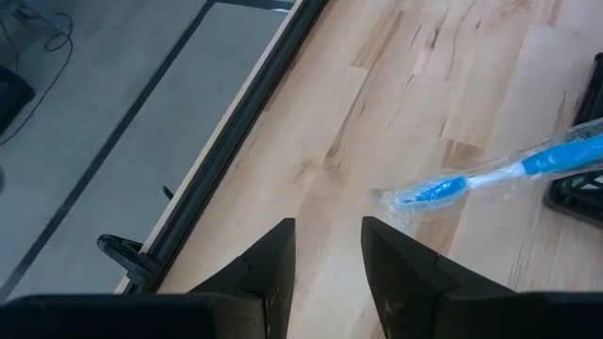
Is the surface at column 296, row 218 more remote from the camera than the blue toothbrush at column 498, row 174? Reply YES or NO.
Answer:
YES
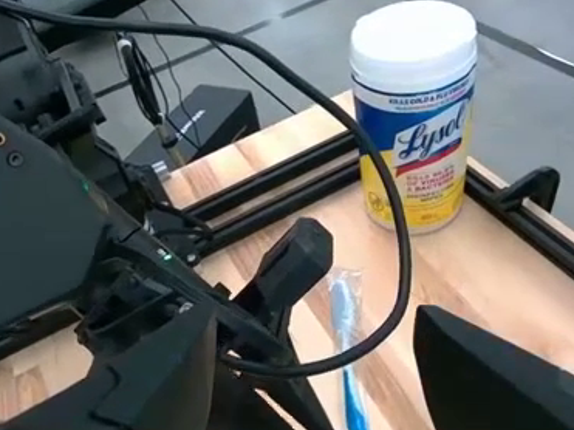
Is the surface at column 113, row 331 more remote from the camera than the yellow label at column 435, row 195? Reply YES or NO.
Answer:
NO
